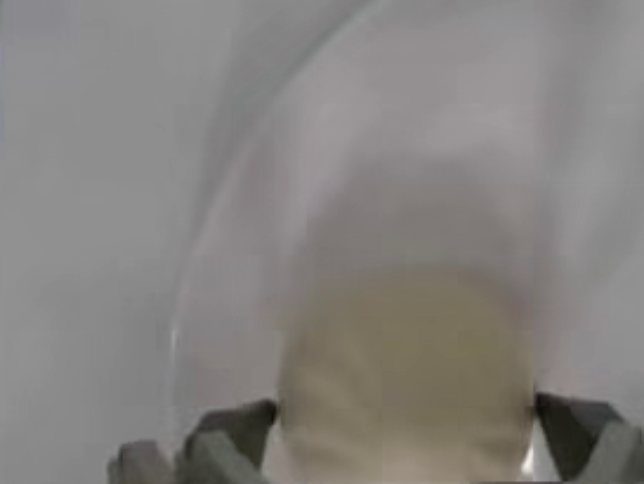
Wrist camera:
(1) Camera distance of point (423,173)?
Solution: approx. 24.8 cm
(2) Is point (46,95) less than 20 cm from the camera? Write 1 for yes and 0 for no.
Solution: 0
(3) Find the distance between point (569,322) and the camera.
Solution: approx. 24.7 cm
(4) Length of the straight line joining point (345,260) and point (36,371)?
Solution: approx. 11.7 cm
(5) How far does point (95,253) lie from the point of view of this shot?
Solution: approx. 27.6 cm
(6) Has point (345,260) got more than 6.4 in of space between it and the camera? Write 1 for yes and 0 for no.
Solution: 1
